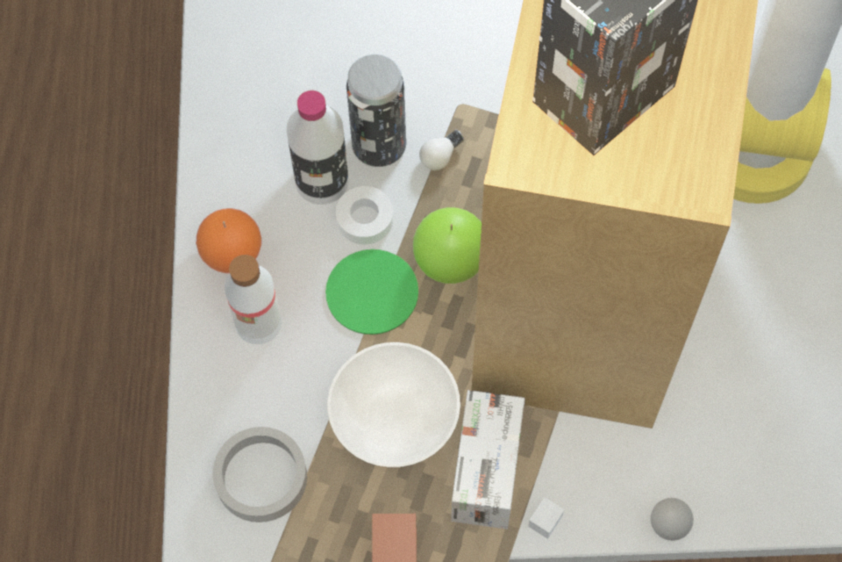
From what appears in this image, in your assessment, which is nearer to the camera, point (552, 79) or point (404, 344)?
point (552, 79)

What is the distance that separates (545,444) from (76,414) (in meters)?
1.122

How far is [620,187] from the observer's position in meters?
1.172

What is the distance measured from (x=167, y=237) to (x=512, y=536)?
1232 mm

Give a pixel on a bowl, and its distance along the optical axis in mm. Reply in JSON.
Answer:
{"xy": [393, 404], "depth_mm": 1581}

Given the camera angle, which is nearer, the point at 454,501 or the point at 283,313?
the point at 454,501

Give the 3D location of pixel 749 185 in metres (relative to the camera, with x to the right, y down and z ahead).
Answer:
(0.362, -0.105, 1.655)

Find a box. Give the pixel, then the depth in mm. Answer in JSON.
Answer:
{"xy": [487, 459], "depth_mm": 1485}

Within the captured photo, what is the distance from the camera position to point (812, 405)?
1.581 meters

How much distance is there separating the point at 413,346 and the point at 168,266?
1080 millimetres

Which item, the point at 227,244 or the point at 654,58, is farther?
the point at 227,244

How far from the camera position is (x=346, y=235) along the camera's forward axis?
166.2cm

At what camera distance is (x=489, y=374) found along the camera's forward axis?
1526 millimetres

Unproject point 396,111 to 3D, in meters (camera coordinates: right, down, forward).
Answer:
(-0.027, -0.182, 1.611)

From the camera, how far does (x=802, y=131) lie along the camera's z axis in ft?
5.178

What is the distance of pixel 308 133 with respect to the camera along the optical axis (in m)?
1.572

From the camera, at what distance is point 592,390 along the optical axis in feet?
4.951

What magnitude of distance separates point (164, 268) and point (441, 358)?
1.062 m

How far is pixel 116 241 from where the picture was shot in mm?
2582
